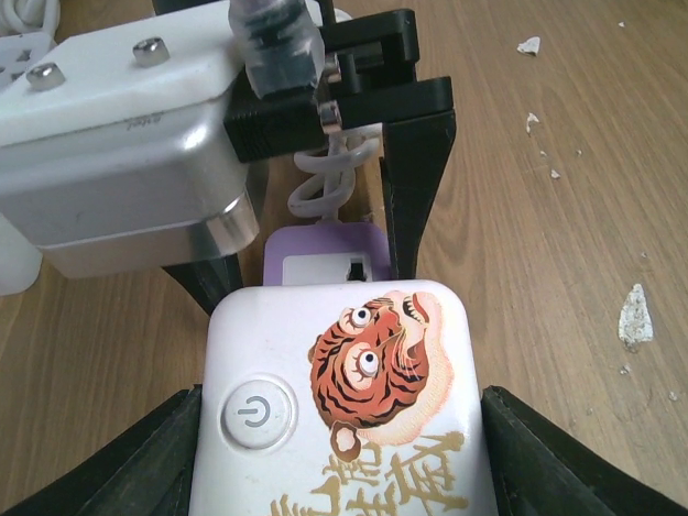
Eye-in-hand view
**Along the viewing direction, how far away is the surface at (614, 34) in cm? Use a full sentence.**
The camera is separated from the surface at (614, 34) by 26.5 cm.

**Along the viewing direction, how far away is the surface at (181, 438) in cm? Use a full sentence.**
The camera is separated from the surface at (181, 438) by 8.0 cm.

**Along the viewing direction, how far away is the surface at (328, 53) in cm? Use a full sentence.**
The camera is separated from the surface at (328, 53) by 12.0 cm.

